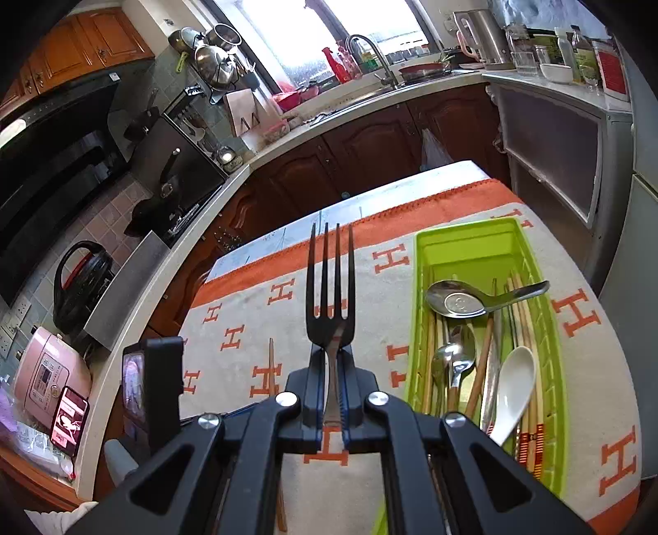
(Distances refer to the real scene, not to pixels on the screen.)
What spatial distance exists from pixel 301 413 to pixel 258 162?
111.3 centimetres

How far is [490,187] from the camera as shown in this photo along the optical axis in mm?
310

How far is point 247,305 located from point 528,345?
0.393 m

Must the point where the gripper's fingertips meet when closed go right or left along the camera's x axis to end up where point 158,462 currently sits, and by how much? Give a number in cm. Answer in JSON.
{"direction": "left", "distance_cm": 4.9}

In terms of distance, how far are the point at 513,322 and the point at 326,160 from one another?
0.966 metres

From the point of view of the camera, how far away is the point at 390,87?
3.224ft

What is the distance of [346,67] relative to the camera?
1026 millimetres

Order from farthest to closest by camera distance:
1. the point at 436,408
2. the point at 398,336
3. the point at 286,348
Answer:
the point at 286,348
the point at 398,336
the point at 436,408

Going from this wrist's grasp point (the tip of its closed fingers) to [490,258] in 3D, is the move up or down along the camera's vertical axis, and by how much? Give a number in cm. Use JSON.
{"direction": "up", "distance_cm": 6.4}

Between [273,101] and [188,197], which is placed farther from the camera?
[273,101]

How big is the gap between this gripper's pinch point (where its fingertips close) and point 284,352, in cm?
18.3

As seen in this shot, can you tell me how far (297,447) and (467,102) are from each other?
43.72 inches

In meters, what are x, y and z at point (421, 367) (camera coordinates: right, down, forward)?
(0.072, 0.066, 0.180)

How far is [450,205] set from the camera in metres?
0.329

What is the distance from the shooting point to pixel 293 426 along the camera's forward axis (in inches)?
2.84

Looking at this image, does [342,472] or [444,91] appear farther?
[444,91]

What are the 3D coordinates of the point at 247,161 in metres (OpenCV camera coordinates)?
(-0.414, -0.612, 1.106)

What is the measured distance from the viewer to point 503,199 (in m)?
0.283

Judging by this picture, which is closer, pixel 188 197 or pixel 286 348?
pixel 286 348

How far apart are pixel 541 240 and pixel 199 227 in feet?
2.642

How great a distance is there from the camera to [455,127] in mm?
767

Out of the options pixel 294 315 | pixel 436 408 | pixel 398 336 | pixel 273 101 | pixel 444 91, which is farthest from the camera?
pixel 273 101

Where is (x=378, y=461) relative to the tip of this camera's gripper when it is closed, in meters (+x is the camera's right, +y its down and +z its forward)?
(0.039, 0.109, 0.036)

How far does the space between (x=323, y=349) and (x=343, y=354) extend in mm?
11

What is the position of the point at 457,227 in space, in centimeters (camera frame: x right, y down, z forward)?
(13.3, -5.9, 23.3)

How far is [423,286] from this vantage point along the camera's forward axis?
8.92 inches

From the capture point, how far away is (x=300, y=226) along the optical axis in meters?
0.517
